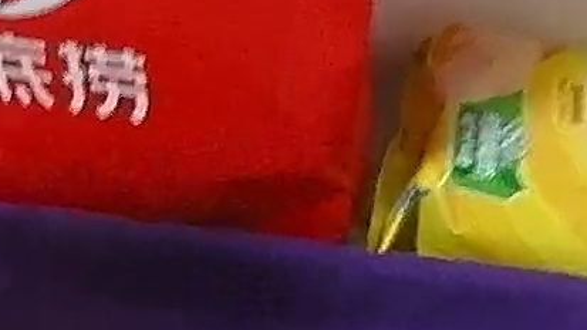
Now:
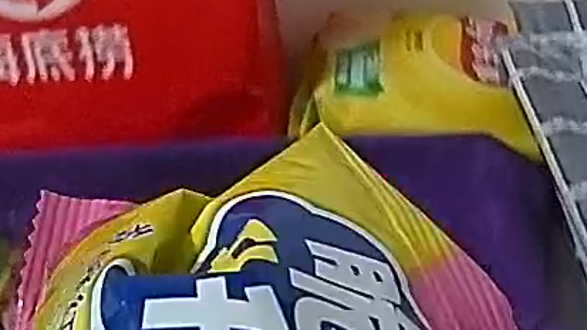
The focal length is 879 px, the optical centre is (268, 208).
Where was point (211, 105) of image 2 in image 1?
[262, 184]
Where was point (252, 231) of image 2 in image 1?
moved
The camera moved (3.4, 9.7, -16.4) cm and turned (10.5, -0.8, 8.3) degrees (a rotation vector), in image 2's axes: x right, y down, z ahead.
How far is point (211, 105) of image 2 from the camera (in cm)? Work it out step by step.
In image 1: (262, 184)
Lens distortion: small
Without the rotation = (262, 184) rotated by (-10.5, 0.8, -8.3) degrees = (283, 346)
Disparity in y = 346 - 105 = 241 px
Pixels from centre = 346 - 208 = 138 px
Depth = (focal length * move down - pixels from centre * move ahead) / disparity = (879 * 9.7 - 138 * (-16.4)) / 241 = (8526.3 - (-2263.2)) / 241 = 10789.5 / 241 = 44.8 cm
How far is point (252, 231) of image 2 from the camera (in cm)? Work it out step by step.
In image 1: it moved, so can't triangulate
Depth by eye ≈ 9.6 cm
